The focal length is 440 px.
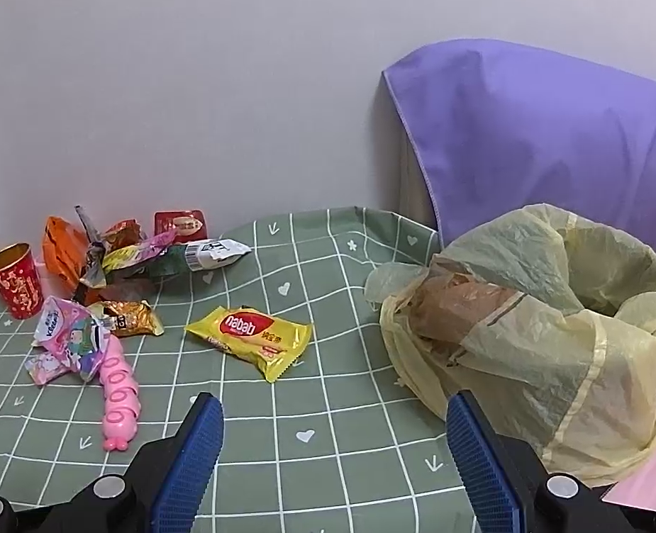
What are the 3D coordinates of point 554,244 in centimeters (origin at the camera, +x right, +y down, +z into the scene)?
(20.1, -2.2, 35.4)

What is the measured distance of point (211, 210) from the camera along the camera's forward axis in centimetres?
56.8

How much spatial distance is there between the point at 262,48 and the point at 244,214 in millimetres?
220

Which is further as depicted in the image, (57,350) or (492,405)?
(57,350)

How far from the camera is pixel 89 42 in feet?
1.45

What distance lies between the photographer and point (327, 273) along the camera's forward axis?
0.49 m

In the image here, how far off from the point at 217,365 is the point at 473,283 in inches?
10.05

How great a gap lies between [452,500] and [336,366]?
17.9cm

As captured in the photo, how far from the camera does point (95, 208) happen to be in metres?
0.54

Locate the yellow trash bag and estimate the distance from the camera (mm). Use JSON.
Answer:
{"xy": [539, 340], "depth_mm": 256}

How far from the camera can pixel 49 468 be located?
0.928ft

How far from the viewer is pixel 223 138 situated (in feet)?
1.73

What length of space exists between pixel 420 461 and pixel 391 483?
3.2 centimetres

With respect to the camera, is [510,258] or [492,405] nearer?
[492,405]

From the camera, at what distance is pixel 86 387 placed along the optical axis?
0.38m

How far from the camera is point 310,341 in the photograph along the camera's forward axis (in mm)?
450

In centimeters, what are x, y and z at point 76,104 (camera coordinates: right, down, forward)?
(-32.4, -21.4, 47.4)
